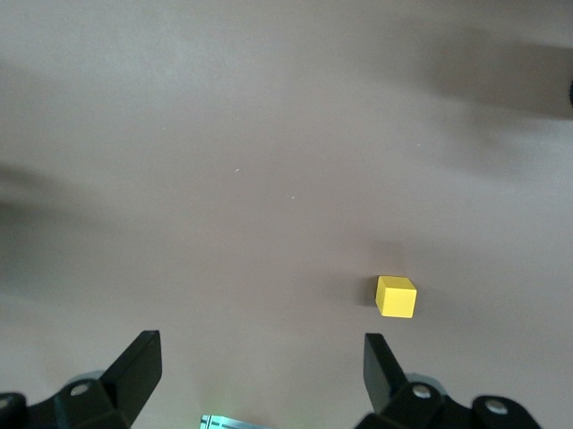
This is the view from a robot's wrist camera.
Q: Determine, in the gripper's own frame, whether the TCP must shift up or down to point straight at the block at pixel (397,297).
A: In the gripper frame, the vertical direction toward the block at pixel (397,297) is down.
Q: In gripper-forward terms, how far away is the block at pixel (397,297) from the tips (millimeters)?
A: The forward distance from the fingertips along the gripper's axis to the block at pixel (397,297) is 371 millimeters.
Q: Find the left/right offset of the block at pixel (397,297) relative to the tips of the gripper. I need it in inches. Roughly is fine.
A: Measured left/right from the fingertips, the block at pixel (397,297) sits 7 inches to the right.
